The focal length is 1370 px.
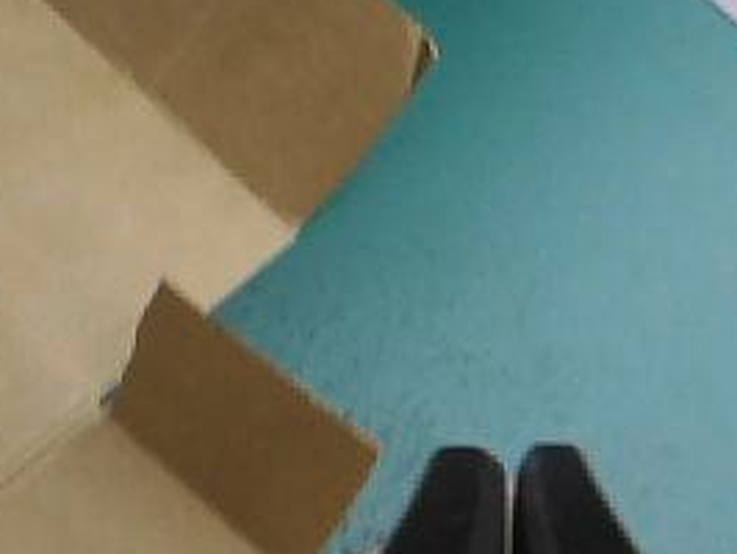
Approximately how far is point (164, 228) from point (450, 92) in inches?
5.60

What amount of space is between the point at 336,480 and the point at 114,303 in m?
0.122

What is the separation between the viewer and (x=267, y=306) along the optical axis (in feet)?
1.752

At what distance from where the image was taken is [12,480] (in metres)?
0.485

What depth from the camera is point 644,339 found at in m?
0.566

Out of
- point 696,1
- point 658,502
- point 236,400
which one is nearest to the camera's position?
point 236,400

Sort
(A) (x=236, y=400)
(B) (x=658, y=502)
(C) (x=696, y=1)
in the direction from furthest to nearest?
(C) (x=696, y=1) → (B) (x=658, y=502) → (A) (x=236, y=400)

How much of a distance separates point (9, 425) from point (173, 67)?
15.3cm

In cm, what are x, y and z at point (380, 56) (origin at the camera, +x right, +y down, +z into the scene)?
(0.5, -8.2, 50.6)

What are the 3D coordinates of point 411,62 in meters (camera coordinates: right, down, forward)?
(0.016, -0.079, 0.501)

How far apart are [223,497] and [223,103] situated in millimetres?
155

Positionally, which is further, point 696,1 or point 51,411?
point 696,1

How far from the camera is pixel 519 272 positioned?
0.566 metres

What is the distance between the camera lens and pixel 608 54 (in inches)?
24.68

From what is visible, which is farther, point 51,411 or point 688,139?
point 688,139

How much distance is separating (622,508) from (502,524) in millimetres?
444

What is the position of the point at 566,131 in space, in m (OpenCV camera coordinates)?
(0.088, -0.065, 0.603)

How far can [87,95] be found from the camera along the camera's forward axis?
55.4cm

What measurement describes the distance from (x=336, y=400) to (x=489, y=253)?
9.4 centimetres

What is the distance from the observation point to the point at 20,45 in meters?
0.556

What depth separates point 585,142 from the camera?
0.602 m

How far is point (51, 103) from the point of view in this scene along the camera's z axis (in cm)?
54.8
